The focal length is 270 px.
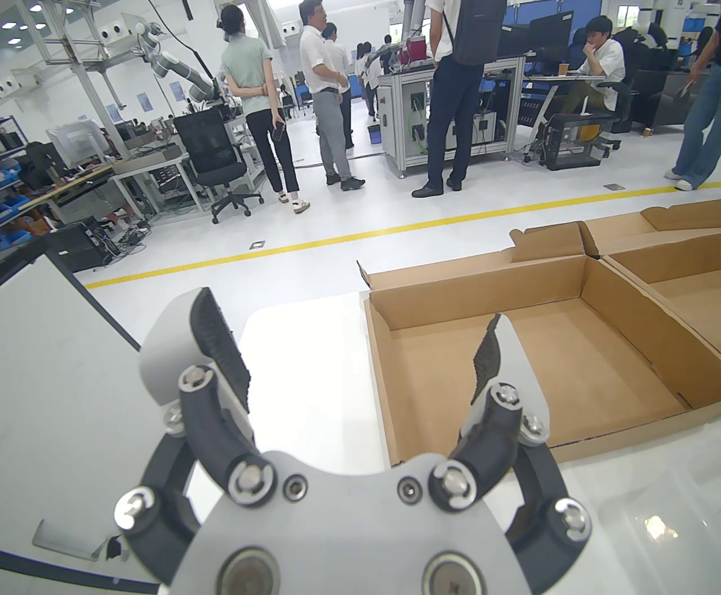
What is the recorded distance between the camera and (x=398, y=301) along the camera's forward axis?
38.5 cm

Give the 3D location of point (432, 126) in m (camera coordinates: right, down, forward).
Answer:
(0.640, -1.389, 2.075)

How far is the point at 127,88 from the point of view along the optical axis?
3523 millimetres

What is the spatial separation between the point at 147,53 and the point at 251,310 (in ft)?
10.23

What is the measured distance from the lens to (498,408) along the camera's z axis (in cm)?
7.9

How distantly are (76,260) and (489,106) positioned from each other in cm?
462.8

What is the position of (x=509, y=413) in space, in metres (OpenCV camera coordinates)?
(0.047, 0.033, 0.078)

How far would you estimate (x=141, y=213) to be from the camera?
3209mm

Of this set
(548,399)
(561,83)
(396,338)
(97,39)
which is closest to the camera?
(548,399)

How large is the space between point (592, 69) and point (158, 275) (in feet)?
13.93

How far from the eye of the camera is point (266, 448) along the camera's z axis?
12.22 inches

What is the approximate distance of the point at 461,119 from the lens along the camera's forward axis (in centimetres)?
205.3

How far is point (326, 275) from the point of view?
1819 millimetres

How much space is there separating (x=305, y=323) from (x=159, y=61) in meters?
3.49

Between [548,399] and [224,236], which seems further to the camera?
[224,236]

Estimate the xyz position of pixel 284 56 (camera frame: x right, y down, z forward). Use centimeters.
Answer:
(-146.2, -538.7, 560.4)

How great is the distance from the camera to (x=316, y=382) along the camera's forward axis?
1.210 ft

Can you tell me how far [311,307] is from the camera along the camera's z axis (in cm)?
48.2

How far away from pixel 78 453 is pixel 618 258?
33.76 inches

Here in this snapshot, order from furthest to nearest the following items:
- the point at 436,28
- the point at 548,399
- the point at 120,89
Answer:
1. the point at 120,89
2. the point at 436,28
3. the point at 548,399

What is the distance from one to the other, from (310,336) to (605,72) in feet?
11.62

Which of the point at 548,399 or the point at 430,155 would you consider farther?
the point at 430,155

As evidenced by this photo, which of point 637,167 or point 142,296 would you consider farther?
point 637,167
